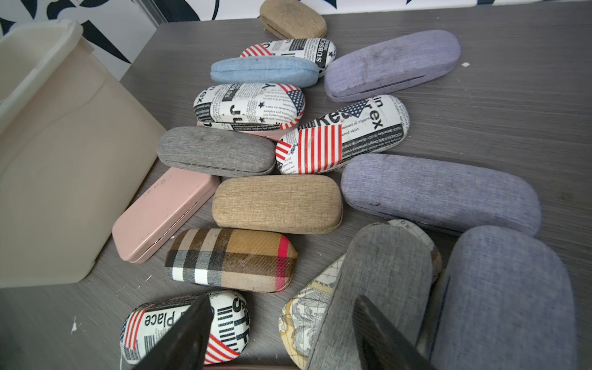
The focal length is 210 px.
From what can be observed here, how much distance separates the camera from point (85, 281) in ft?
1.040

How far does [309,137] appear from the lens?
9.65 inches

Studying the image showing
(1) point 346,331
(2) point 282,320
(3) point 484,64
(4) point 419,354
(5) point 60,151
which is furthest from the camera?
(3) point 484,64

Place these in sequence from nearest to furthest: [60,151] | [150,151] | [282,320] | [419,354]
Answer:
[419,354] < [282,320] < [60,151] < [150,151]

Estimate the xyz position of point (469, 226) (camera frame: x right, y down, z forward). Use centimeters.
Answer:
(15.2, 3.0, 17.0)

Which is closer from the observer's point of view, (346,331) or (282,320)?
(346,331)

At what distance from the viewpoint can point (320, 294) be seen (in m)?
0.181

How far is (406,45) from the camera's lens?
25.3 centimetres

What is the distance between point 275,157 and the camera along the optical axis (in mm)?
266

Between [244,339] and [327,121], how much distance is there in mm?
231

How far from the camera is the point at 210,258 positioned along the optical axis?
223 millimetres

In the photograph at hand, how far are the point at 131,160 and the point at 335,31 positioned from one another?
1.273 ft

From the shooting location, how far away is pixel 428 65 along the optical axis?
243mm

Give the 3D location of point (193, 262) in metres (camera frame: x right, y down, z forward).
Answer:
(-0.100, 0.077, 0.228)

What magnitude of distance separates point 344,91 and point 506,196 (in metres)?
0.189

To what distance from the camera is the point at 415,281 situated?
139mm

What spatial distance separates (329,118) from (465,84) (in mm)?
177

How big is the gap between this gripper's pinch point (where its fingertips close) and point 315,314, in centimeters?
10.0

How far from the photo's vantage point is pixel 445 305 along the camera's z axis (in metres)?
0.136

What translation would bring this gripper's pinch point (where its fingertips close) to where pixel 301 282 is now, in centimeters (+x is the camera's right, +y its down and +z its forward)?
(1.7, 4.7, 13.0)

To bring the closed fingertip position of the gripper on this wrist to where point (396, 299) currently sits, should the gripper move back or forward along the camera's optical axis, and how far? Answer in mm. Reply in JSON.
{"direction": "forward", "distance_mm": 41}

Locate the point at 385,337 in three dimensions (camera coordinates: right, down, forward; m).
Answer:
(0.033, 0.047, 0.068)

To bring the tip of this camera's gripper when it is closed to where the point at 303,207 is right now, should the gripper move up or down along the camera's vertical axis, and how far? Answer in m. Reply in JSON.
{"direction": "up", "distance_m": 0.031}

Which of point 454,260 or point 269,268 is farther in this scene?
point 269,268

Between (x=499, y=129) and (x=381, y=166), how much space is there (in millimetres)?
143

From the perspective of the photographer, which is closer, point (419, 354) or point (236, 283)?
point (419, 354)

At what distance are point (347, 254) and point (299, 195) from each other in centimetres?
8.3
